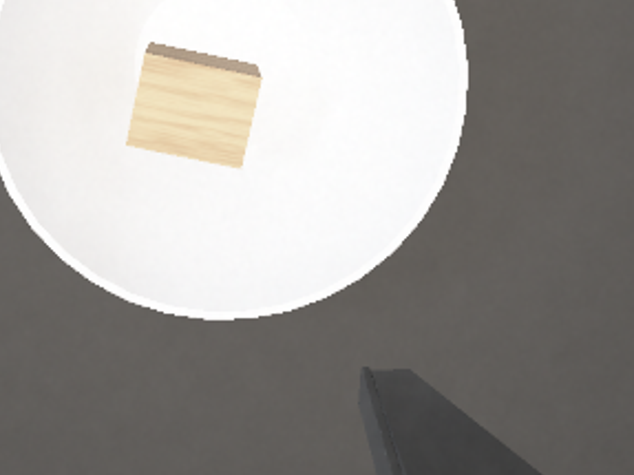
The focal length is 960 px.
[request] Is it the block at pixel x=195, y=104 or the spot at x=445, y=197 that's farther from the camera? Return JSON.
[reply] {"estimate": "spot at x=445, y=197"}
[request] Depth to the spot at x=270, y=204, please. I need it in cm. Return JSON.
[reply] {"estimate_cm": 38.4}
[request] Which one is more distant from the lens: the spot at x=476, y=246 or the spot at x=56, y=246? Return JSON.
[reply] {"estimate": "spot at x=476, y=246"}
